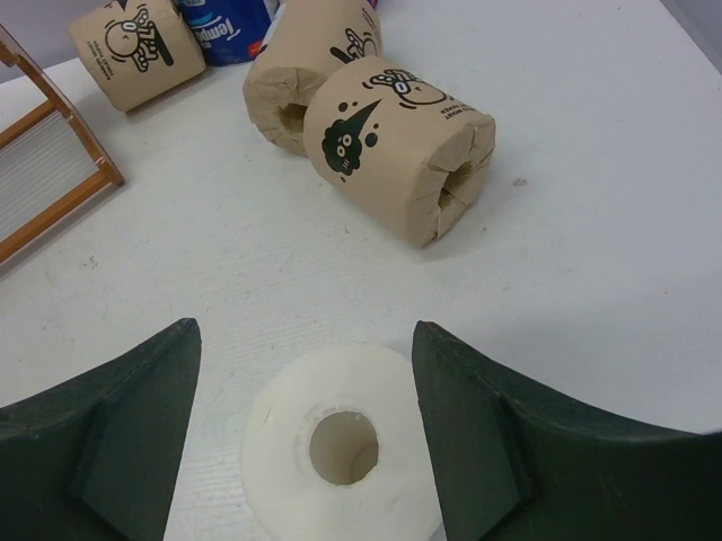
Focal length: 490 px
In camera coordinates, the surface at column 125, row 317 has a depth of 16.5 inches.
In the comparison between the surface at column 60, row 320 and the surface at column 432, row 154, the closer to the camera is the surface at column 432, row 154.
A string stretched from the surface at column 125, row 317 to the surface at column 193, row 104 would measure 10.2 inches.
The vector from the surface at column 60, row 320 to the surface at column 54, row 38 has a length of 16.5 inches.
From the lens, the surface at column 537, row 331 is about 13.9 inches away.
